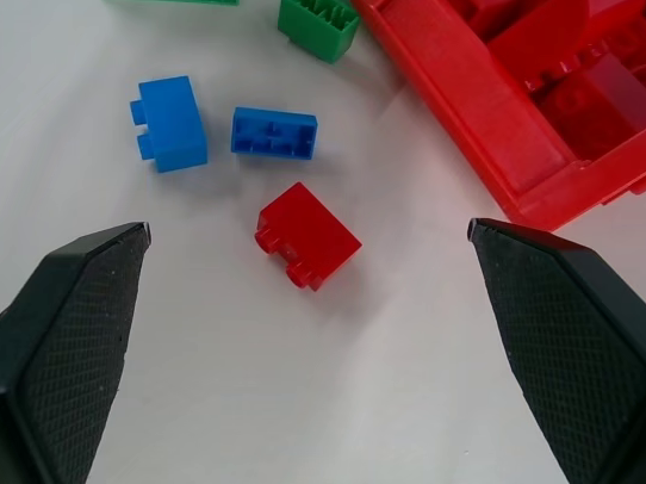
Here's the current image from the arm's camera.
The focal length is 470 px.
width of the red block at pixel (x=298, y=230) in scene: 2.3 cm
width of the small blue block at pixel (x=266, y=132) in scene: 1.7 cm
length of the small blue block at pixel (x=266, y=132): 3.2 cm
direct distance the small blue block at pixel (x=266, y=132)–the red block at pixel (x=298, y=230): 4.3 cm
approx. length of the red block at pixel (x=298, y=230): 3.2 cm
